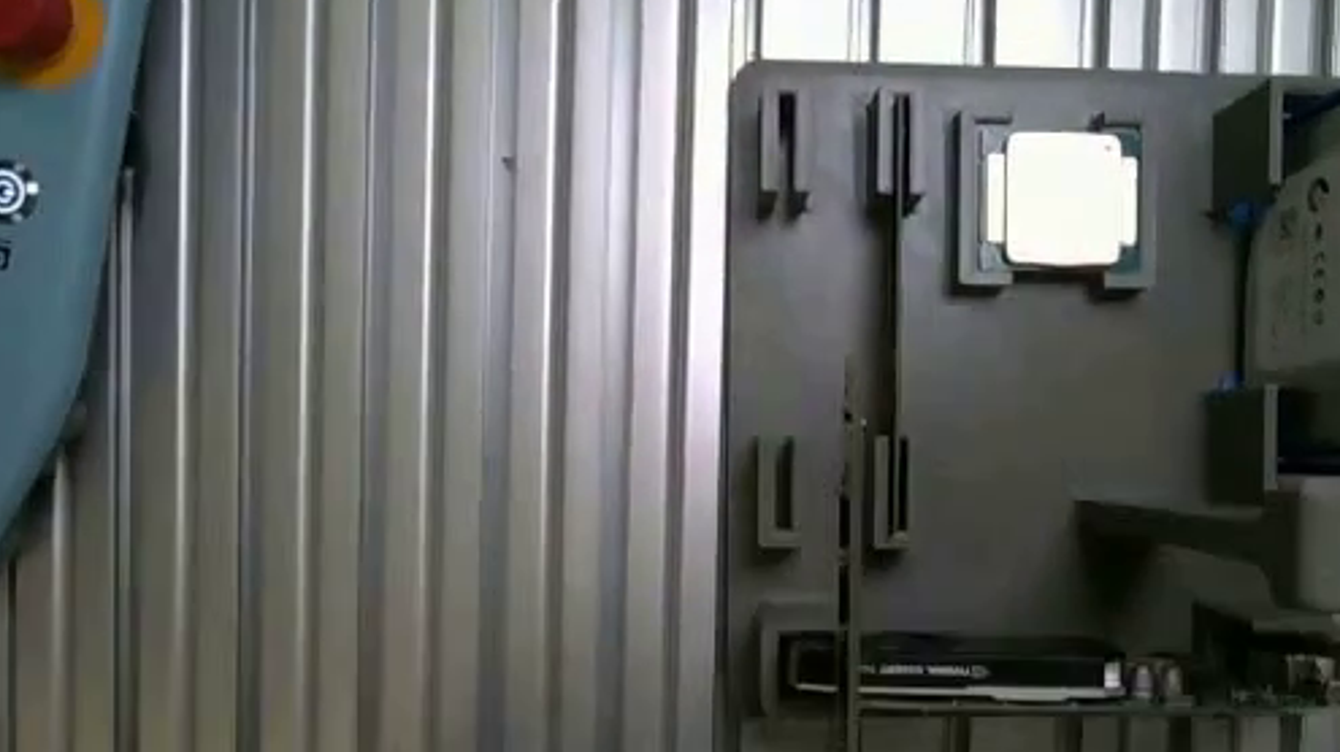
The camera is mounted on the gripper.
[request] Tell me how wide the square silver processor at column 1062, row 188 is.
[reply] 5.1 cm
